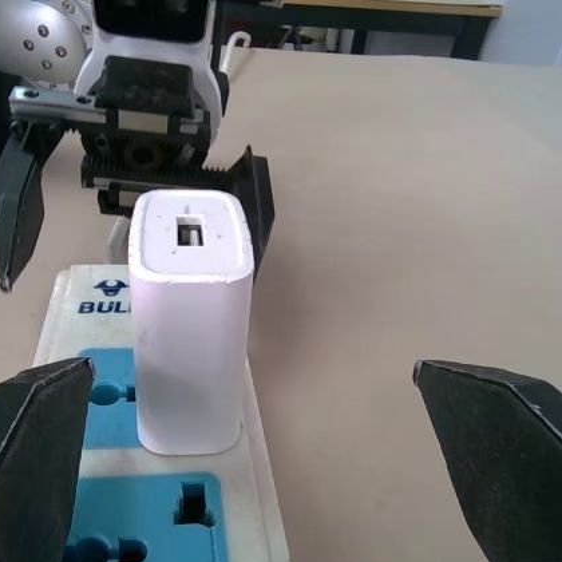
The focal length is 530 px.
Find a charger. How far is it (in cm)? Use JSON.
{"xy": [190, 321], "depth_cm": 10.8}
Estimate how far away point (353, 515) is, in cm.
14.0
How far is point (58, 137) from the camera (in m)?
0.197
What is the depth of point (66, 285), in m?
0.180
